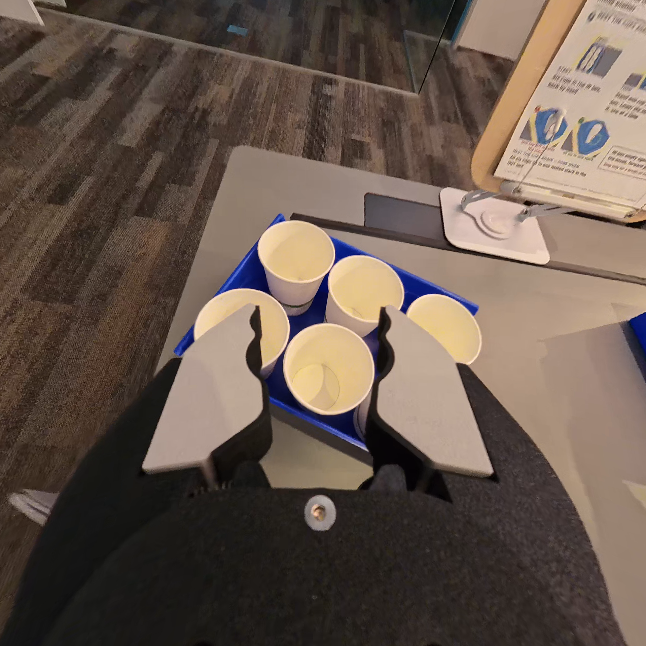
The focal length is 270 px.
* **point (78, 104) distance from viewpoint (cm):** 158.6
* **viewer distance to the wooden board at (522, 79) (cm):** 32.6
* **point (392, 101) vs the dark strip at (402, 216) farther:** point (392, 101)
* **range to point (128, 237) (cm):** 124.0
* **closer to viewer point (625, 182) vs point (138, 381):** point (625, 182)
